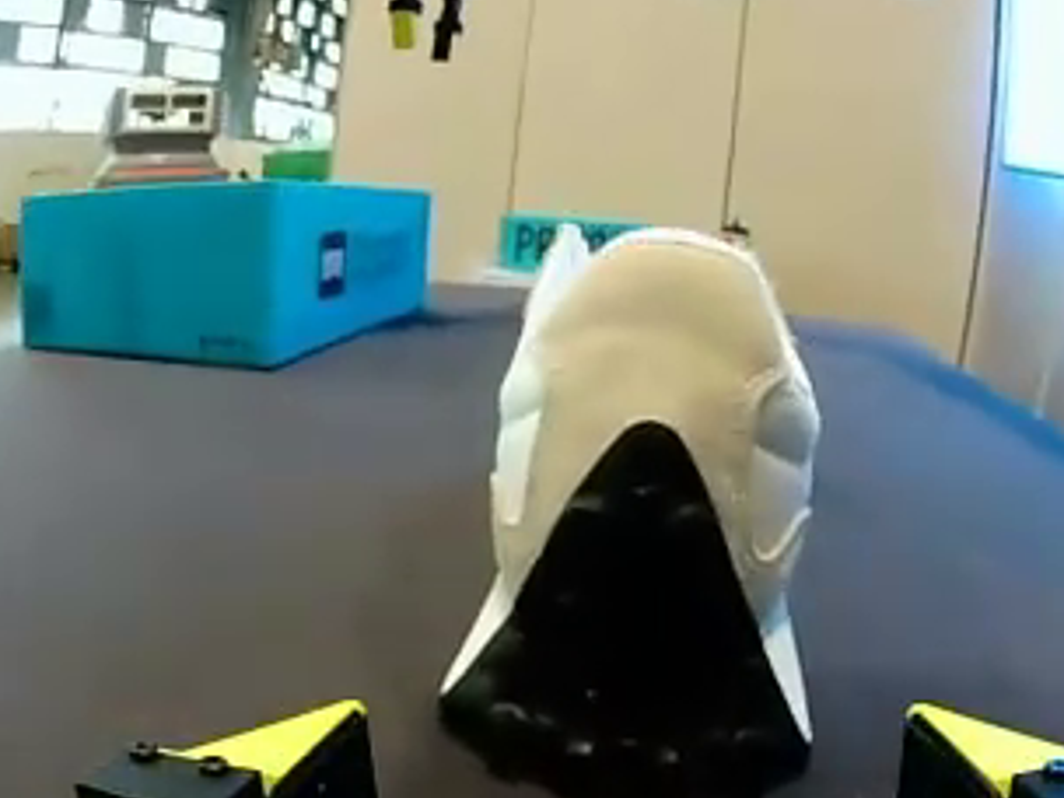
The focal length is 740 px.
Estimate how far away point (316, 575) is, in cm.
23.8
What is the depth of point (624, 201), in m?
2.39
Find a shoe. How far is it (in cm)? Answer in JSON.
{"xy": [642, 505], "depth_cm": 14.0}
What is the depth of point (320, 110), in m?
6.00
